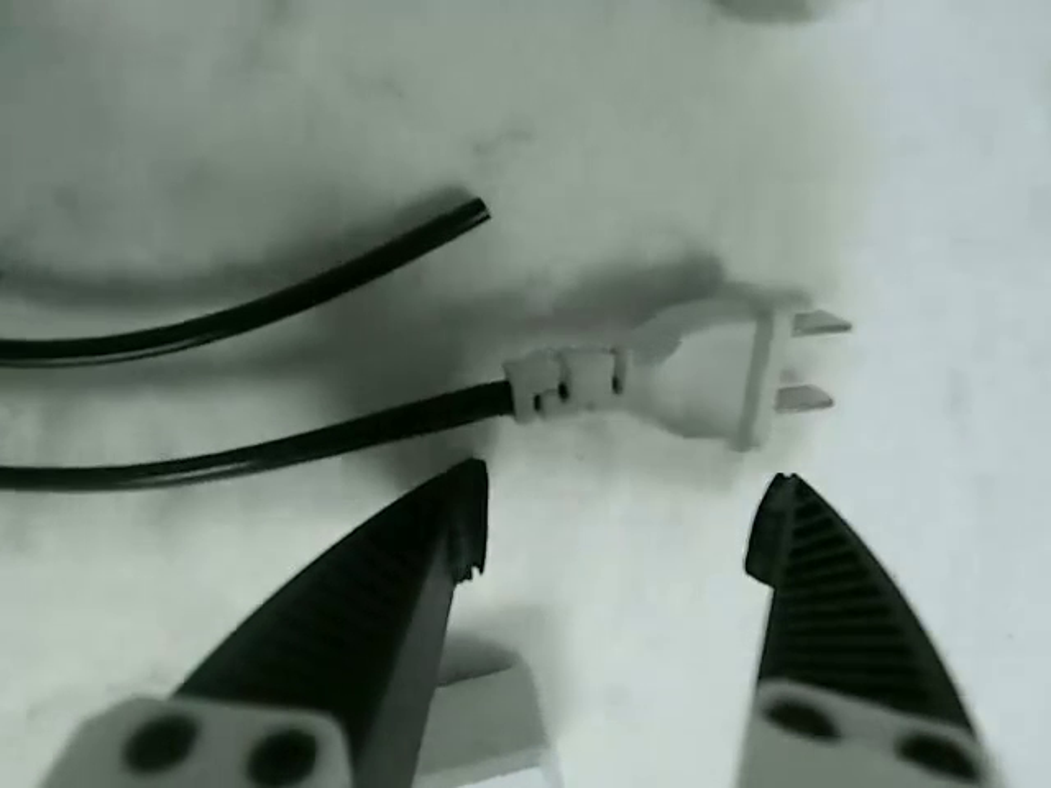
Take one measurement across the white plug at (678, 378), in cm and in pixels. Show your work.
Real size ≈ 2.1 cm
Edge pixels: (678, 306), (678, 432)
Apparent size = 432 - 306 = 126 px
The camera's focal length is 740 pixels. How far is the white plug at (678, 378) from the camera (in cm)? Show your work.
Distance = focal length × real size / apparent size = 740 × 2.1 / 126 = 12.3 cm
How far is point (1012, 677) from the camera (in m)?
0.167
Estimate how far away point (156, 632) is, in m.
0.122
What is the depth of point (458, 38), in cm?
9.8
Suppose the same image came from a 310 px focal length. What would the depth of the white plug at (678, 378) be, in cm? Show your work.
Distance = focal length × real size / apparent size = 310 × 2.1 / 126 = 5.2 cm
